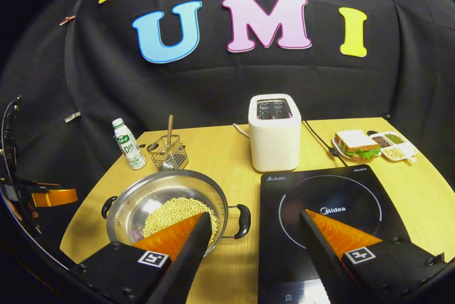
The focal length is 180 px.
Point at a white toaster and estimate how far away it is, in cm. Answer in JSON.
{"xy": [274, 133], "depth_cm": 41.1}
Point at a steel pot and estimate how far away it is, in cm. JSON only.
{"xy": [148, 192], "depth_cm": 36.3}
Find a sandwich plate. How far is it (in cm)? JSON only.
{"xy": [356, 144], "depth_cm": 46.6}
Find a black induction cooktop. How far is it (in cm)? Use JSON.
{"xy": [335, 194], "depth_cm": 32.5}
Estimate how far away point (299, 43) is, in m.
0.662
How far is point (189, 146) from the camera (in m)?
0.655
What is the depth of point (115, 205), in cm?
28.6
